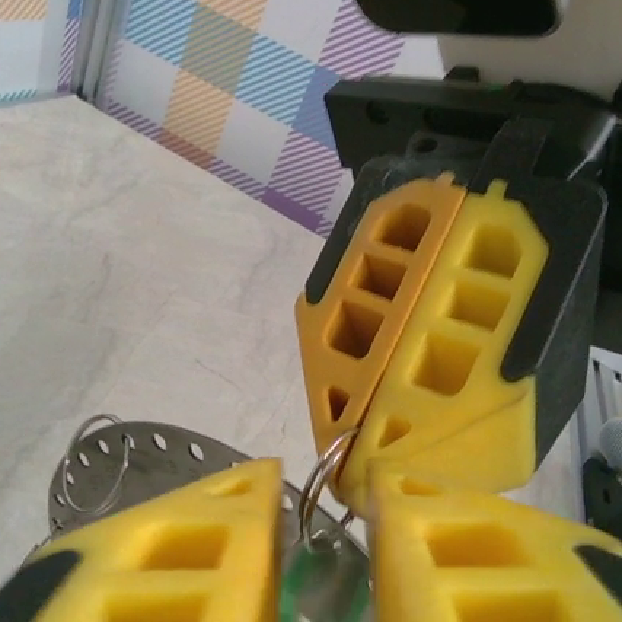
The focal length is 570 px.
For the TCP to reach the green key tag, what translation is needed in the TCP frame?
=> 0.000m to the right, 0.016m down, 0.004m back
